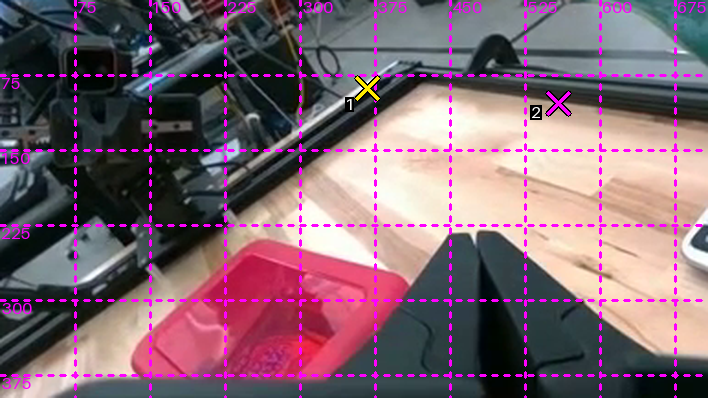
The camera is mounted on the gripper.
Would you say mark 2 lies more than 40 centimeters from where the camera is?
yes
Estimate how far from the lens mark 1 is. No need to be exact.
87 centimeters
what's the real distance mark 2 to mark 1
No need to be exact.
38 centimeters
